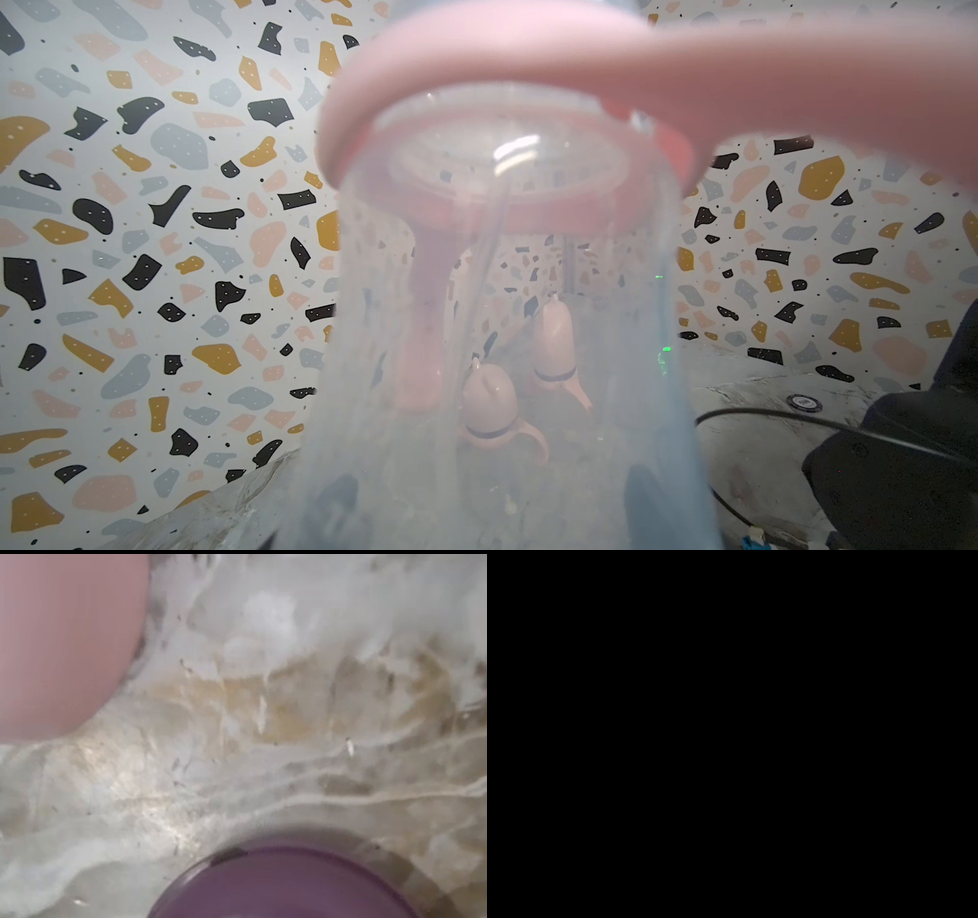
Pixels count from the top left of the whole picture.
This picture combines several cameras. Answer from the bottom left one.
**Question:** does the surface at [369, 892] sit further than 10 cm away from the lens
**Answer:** No.

